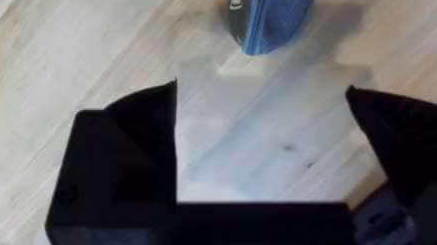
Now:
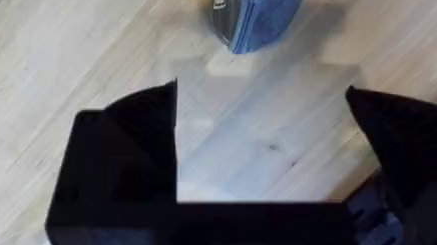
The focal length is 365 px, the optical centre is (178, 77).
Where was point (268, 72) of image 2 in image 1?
[284, 72]
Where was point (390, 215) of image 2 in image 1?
[408, 219]
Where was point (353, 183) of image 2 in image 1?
[370, 185]
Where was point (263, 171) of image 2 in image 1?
[278, 172]
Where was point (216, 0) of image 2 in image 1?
[233, 0]
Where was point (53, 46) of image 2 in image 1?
[71, 45]
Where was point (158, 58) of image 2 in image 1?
[174, 58]
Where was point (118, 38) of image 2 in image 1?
[135, 38]
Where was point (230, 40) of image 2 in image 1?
[242, 39]
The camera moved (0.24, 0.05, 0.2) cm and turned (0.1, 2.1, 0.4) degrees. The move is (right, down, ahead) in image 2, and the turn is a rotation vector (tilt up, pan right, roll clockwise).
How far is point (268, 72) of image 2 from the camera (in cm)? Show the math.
In image 1: (284, 72)
Lens distortion: small
Corrected for the turn = (284, 72) rotated by (-0.1, -2.1, -0.4) degrees = (270, 72)
Disparity in x = 270 − 268 = 2 px, too small to triangulate
Estimated depth ≈ 37.2 cm
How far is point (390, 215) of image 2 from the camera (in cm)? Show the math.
In image 1: (408, 219)
Lens distortion: small
Corrected for the turn = (408, 219) rotated by (-0.1, -2.1, -0.4) degrees = (391, 215)
Disparity in x = 391 − 390 = 1 px, too small to triangulate
Estimated depth ≈ 35.7 cm
